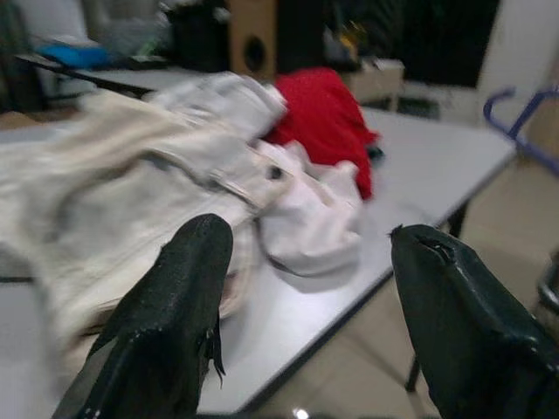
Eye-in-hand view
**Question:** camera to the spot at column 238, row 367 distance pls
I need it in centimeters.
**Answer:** That's 21.3 cm.

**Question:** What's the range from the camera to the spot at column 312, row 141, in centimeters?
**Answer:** It's about 45.4 cm away.

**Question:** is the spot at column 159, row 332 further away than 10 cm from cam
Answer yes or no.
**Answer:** no

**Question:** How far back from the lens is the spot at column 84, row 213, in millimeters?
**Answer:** The camera is 253 mm from the spot at column 84, row 213.

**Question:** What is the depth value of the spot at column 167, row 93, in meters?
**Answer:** About 0.474 m.

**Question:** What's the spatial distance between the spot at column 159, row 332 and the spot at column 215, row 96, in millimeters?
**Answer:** The distance is about 439 mm.

